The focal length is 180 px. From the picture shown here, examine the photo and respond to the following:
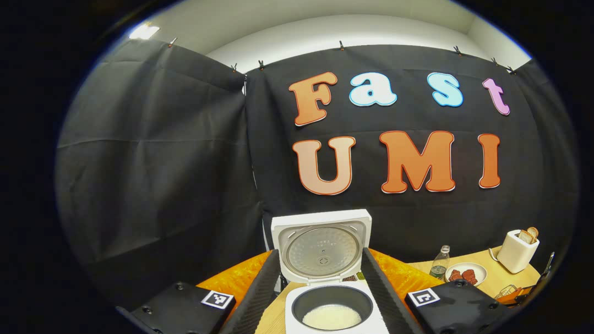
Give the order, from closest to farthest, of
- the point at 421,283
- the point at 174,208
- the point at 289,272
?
the point at 421,283
the point at 289,272
the point at 174,208

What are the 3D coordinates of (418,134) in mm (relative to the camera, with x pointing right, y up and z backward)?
(531, 179, -635)

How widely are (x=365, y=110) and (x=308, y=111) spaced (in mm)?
303

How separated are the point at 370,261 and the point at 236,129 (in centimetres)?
104.3

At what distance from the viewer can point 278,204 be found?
103.0 centimetres

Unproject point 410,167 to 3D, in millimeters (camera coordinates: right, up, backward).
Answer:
(491, 7, -653)

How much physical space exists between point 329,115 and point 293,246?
2.328ft

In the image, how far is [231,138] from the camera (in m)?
0.939

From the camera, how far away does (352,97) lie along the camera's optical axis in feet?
2.580

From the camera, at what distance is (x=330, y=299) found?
36.2 centimetres

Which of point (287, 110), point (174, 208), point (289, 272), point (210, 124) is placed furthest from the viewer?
point (287, 110)

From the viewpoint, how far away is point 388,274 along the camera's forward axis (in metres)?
0.087

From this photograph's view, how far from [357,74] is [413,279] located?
3.233ft

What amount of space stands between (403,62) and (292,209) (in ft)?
3.793

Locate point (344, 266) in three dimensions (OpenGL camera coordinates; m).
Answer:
(0.120, -0.295, -0.381)

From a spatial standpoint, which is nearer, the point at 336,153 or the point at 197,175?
the point at 197,175

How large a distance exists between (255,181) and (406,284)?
3.483 ft

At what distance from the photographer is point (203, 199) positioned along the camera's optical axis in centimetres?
68.8

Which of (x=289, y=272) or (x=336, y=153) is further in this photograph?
(x=336, y=153)

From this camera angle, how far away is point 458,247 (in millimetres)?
507

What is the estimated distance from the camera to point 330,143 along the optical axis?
2.743 ft

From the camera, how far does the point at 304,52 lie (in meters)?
0.961

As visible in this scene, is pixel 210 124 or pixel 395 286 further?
pixel 210 124
